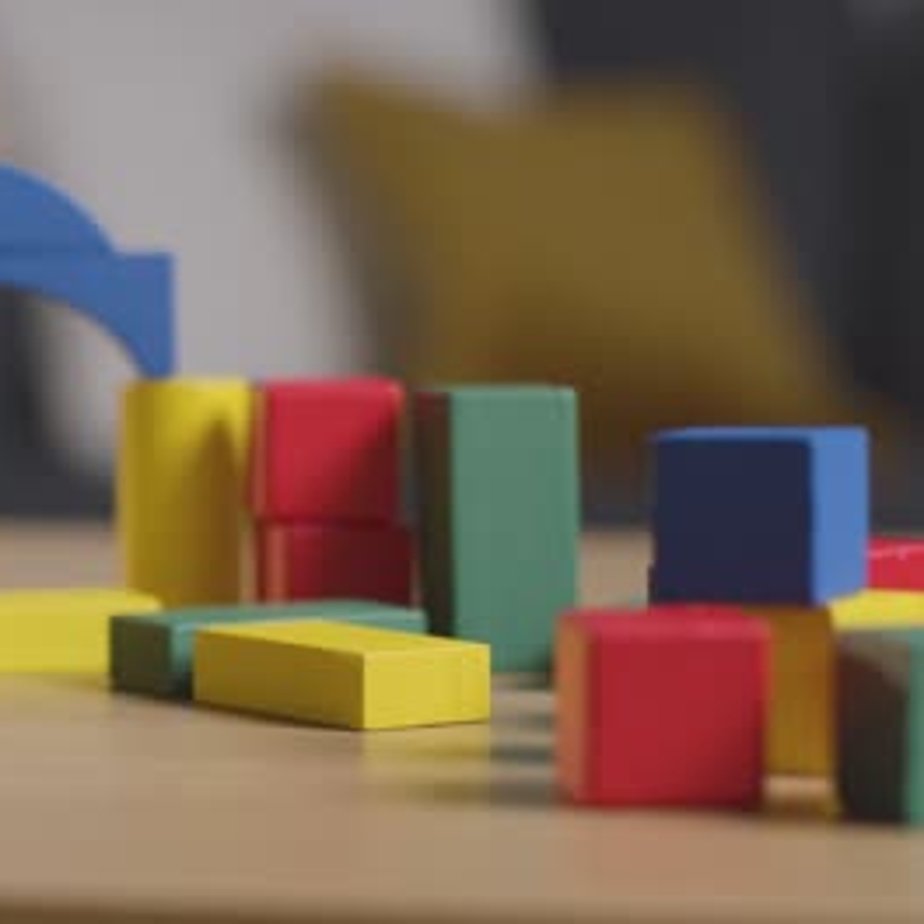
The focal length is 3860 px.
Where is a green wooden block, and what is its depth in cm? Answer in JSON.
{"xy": [176, 635], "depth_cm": 77.8}
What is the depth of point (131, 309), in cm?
86.6
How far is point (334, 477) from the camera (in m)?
0.829
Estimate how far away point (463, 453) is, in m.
0.791
